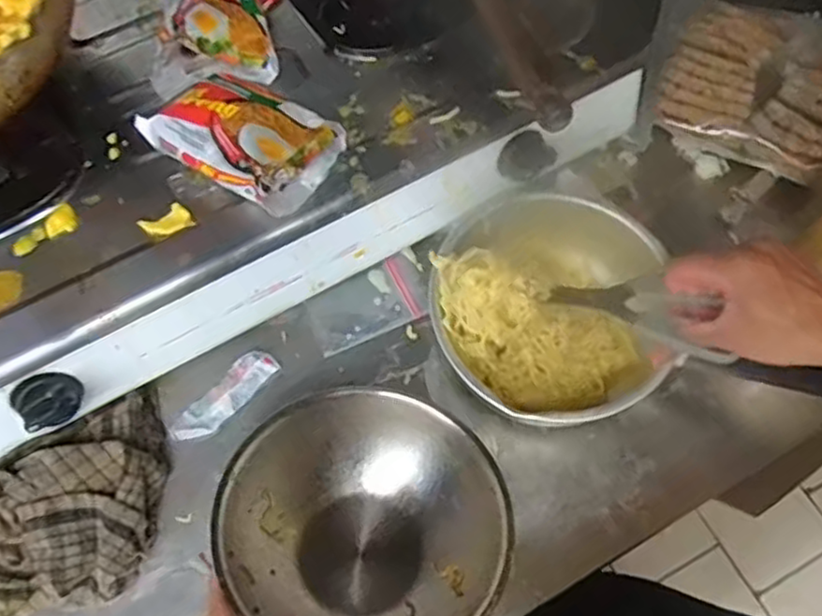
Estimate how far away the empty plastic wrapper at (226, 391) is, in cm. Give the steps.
Endpoints: (177, 441), (269, 354)
Physical size ~ 10.4 cm
Size in the image = sqrt((269 - 177)**2 + (441 - 354)**2) = 127 px
Focal length ~ 700 px
Depth = focal length * physical size / size in the image = 700 * 10.4 / 127 = 57.3 cm
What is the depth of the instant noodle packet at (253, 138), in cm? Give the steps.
Endpoints: (137, 115), (299, 208)
Physical size ~ 13.9 cm
Size in the image = sqrt((299 - 137)**2 + (208 - 115)**2) = 187 px
Depth = focal length * physical size / size in the image = 700 * 13.9 / 187 = 52.0 cm
